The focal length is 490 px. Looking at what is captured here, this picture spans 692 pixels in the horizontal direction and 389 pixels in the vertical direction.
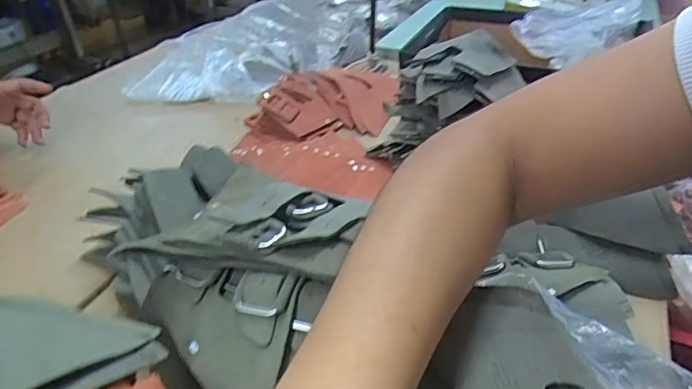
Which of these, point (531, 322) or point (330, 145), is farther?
point (330, 145)

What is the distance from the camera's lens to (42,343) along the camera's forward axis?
29.2 centimetres

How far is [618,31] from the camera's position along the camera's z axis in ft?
2.48

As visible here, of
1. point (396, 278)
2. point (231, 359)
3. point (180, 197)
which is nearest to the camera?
point (396, 278)

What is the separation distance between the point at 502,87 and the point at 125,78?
79.7cm

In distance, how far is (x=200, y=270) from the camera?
38.8cm

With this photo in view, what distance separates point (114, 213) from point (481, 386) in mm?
410

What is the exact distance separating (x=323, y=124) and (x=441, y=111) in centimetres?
22.6

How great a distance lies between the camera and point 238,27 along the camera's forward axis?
3.996 feet

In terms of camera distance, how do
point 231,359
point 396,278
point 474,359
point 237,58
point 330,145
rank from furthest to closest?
point 237,58 > point 330,145 > point 231,359 > point 474,359 > point 396,278

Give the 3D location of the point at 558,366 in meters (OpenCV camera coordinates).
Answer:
(0.111, 0.090, 0.257)

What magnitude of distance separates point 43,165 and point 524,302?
771mm

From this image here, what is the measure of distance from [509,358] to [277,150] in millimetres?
488

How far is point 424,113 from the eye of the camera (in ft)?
2.09

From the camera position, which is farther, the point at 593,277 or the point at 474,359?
the point at 593,277

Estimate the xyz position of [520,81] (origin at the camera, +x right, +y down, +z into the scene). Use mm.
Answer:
(218, -141, 616)

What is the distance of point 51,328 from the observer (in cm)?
30.4

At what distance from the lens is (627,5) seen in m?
0.76

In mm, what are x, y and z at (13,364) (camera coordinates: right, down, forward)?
(-186, 95, 274)

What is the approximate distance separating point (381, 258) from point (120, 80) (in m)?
0.98

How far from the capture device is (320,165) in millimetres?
624

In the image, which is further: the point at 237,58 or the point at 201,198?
the point at 237,58

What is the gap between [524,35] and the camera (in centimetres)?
70.5
